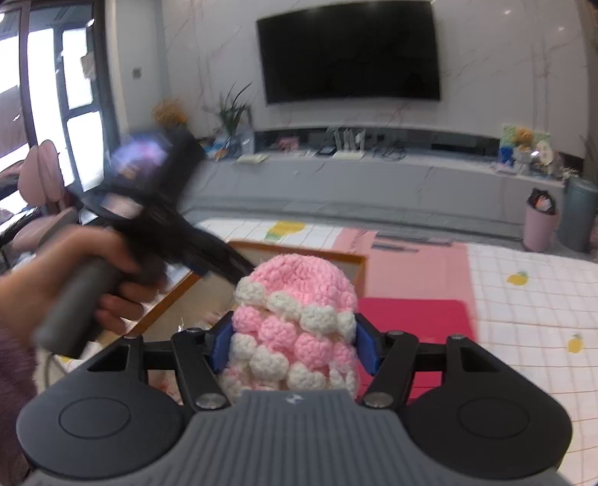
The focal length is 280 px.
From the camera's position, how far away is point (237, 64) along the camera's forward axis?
183.9 centimetres

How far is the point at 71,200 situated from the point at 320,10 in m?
1.924

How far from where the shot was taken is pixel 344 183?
175.8 centimetres

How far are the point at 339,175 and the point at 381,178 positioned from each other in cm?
27.0

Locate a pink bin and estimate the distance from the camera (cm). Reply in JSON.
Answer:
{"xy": [540, 226], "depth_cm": 103.4}

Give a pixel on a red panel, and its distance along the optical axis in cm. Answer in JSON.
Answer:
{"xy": [414, 318], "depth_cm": 23.9}

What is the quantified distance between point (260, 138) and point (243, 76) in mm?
521

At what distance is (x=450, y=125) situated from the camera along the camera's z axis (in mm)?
1526

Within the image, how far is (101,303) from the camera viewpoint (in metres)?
0.153

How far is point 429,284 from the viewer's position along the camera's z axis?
0.449 m

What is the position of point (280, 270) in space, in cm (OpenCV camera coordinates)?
(-0.8, 1.1, 11.6)

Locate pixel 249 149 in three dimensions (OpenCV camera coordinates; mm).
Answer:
(-383, -725, 2113)

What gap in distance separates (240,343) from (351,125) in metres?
1.927

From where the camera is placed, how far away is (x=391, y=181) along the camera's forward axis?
5.345ft

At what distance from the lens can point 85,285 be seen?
5.70 inches

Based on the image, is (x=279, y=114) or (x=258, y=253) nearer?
(x=258, y=253)

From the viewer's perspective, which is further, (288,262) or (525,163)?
(525,163)

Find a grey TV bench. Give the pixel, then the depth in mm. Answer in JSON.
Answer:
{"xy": [376, 181], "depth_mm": 1667}

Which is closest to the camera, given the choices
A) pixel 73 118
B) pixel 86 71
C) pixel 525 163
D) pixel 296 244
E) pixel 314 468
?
pixel 314 468

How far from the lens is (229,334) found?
106 millimetres
